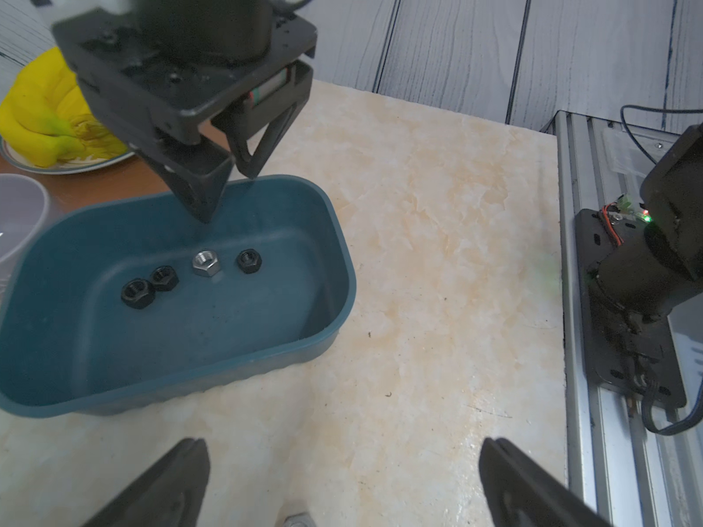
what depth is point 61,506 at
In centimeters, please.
17.5 cm
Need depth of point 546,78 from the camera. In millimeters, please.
485 mm
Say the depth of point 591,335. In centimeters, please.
27.1 cm
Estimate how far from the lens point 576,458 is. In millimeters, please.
225 mm
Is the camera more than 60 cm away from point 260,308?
No
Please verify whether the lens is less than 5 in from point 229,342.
No
